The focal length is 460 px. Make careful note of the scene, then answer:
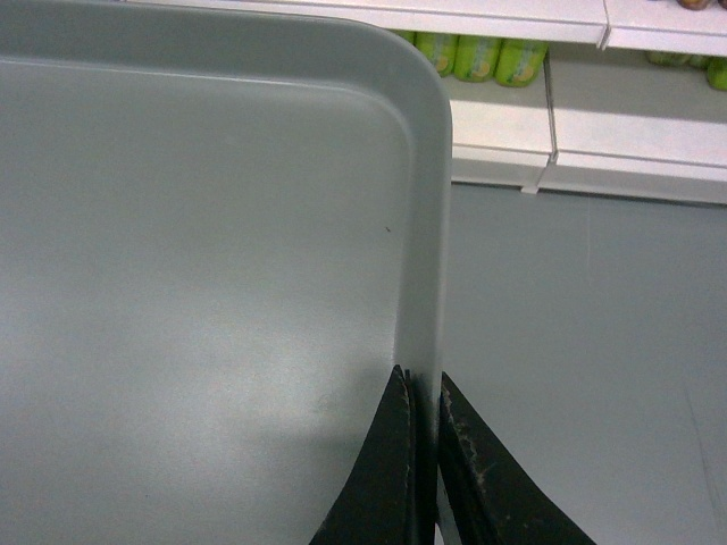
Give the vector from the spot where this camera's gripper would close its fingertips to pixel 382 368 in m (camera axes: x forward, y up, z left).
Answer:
(0.005, 0.003, 0.006)

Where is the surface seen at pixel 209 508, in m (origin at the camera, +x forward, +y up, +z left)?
(0.094, -0.047, 0.034)

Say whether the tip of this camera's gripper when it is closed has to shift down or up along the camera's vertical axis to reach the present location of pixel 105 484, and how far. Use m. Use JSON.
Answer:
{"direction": "down", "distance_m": 0.021}

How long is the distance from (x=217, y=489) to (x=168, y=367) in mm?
29

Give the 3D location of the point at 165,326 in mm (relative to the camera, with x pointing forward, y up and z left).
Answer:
(108, -11, 49)

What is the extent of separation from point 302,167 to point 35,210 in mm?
77

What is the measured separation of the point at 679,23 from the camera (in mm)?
752

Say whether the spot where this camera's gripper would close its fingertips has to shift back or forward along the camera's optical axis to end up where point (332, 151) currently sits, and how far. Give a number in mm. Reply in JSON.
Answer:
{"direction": "forward", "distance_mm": 29}

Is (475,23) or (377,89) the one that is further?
(475,23)

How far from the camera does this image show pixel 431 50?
96.5cm

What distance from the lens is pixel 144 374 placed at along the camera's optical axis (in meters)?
0.103

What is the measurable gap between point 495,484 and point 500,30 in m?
0.848

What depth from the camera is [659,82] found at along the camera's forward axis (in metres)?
1.045

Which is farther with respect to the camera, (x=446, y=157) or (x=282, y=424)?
(x=446, y=157)

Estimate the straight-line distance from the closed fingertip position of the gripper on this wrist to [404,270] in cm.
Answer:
2.9

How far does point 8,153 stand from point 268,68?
0.264 ft

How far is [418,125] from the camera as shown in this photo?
131mm

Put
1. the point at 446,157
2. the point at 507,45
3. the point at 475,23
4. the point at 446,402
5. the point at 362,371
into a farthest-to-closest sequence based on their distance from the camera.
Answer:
the point at 507,45, the point at 475,23, the point at 446,157, the point at 362,371, the point at 446,402

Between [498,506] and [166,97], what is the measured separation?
0.475 ft

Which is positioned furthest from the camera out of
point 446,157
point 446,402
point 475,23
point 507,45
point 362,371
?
point 507,45

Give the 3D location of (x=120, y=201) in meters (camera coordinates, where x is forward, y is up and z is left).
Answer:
(0.123, 0.022, 0.068)

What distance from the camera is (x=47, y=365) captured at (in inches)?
4.21

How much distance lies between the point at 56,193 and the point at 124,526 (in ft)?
0.302

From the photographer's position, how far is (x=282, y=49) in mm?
137

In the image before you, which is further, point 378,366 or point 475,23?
point 475,23

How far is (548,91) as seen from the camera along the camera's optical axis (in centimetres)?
103.4

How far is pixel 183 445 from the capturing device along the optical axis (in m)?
0.098
